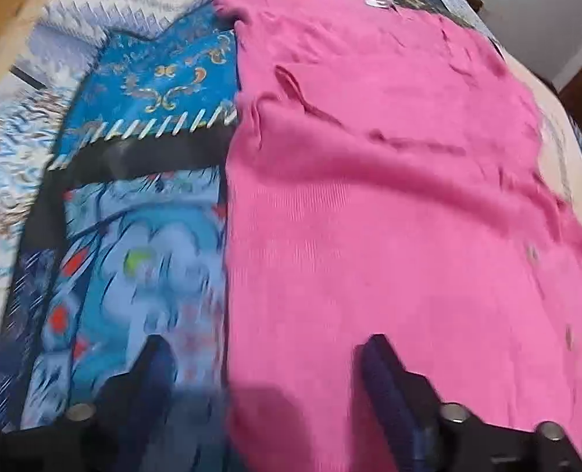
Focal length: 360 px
Operator: Distance between the point at (149, 74) and the pink buttoned garment at (395, 226) please
Measure in mm. No need to be exact. Format: JSON
Robot: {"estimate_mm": 179}
Operator: Camera-to-point at (357, 175) range, in mm? No need to be exact. Format: JSON
Robot: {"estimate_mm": 164}
Operator: Please report the distance between the lens and the blue patchwork bed cover at (151, 238). Measure in mm. No need to be exact. Format: JSON
Robot: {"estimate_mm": 147}
Operator: What's the depth to the point at (292, 180), in mm? No need to be exact. Format: JSON
Robot: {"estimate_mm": 161}
Operator: Estimate how far the point at (510, 110) lies from the blue patchwork bed cover at (151, 238) in the physical scene. Measure in mm. No need to be exact. Format: JSON
Robot: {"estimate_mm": 324}
